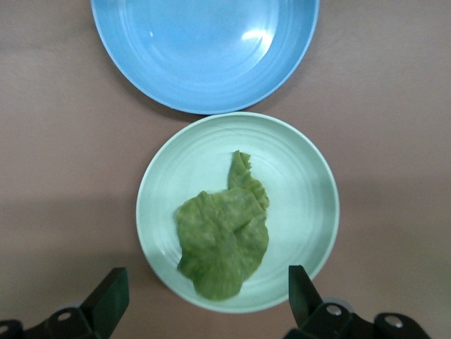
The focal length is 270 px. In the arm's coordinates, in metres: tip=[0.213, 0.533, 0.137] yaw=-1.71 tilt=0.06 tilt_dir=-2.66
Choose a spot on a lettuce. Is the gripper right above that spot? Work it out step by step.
Lettuce: at (224, 236)
Spot straight below the gripper: (211, 214)
Gap right in the picture ≈ 0.012 m
Gap up in the picture ≈ -0.022 m
Picture right, in the arm's axes = (cos(yaw), sin(yaw)) = (cos(-1.71), sin(-1.71)) = (-0.139, -0.990)
Picture up, in the arm's axes = (-sin(yaw), cos(yaw)) = (0.990, -0.139)
Move = gap right · picture right + gap up · picture up = 0.012 · (-0.139, -0.990) + (-0.022) · (0.990, -0.139) = (-0.023, -0.009) m
Target = tip + move = (0.213, 0.533) + (-0.023, -0.009) = (0.190, 0.524) m
Distance to move = √((-0.023)² + (-0.009)²) = 0.025 m
Lined up (within 0.02 m)? 0.025 ≥ 0.02, so no
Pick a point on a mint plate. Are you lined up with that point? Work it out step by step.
Mint plate: at (304, 183)
Spot straight below the gripper: (211, 214)
Gap right in the picture ≈ 0.094 m
Gap up in the picture ≈ 0.026 m
Picture right, in the arm's axes = (cos(yaw), sin(yaw)) = (cos(-1.71), sin(-1.71)) = (-0.139, -0.990)
Picture up, in the arm's axes = (-sin(yaw), cos(yaw)) = (0.990, -0.139)
Move = gap right · picture right + gap up · picture up = 0.094 · (-0.139, -0.990) + 0.026 · (0.990, -0.139) = (0.013, -0.097) m
Target = tip + move = (0.213, 0.533) + (0.013, -0.097) = (0.226, 0.436) m
Distance to move = √(0.013² + (-0.097)²) = 0.098 m
Lined up (within 0.02 m)? 0.098 ≥ 0.02, so no
